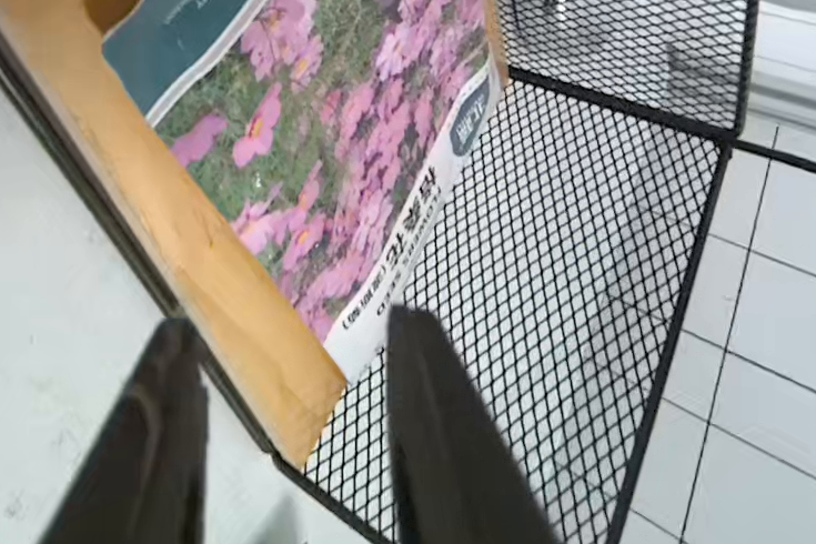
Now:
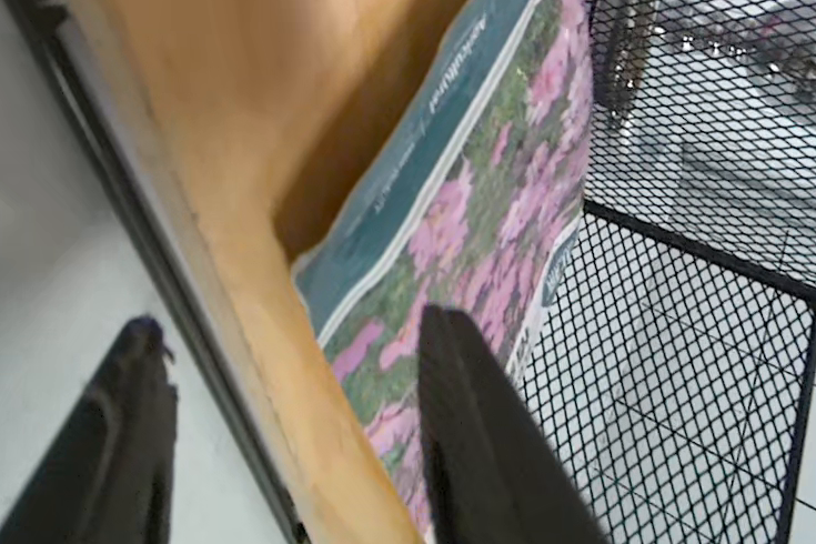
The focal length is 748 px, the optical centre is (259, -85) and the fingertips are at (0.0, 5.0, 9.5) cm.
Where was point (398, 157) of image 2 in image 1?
out of view
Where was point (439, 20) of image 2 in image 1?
out of view
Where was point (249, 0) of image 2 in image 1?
out of view
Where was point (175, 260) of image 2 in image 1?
out of view
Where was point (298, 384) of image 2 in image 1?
[141, 163]
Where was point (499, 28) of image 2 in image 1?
out of view
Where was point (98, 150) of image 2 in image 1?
out of view
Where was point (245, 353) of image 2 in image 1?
[76, 125]
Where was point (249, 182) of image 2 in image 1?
out of view
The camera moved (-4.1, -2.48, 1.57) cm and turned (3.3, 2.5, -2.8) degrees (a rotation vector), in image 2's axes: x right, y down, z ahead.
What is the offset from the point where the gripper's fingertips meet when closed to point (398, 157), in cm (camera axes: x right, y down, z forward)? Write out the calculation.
In image 1: out of view, so can't triangulate
Estimated depth ≈ 13.0 cm
Right of the camera ≈ 2.4 cm
Down from the camera ≈ 3.9 cm
Offset = (right, down, depth) − fingertips = (2.4, 3.9, 13.0) − (0.0, 5.0, 9.5) = (2.4, -1.1, 3.5) cm
Is that point where the fingertips would close? no
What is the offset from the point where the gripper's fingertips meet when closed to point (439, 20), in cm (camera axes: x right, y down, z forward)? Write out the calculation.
In image 1: out of view, so can't triangulate
Estimated depth ≈ 15.6 cm
Right of the camera ≈ 3.7 cm
Down from the camera ≈ 2.0 cm
Offset = (right, down, depth) − fingertips = (3.7, 2.0, 15.6) − (0.0, 5.0, 9.5) = (3.7, -3.0, 6.1) cm
Is that point where the fingertips would close? no
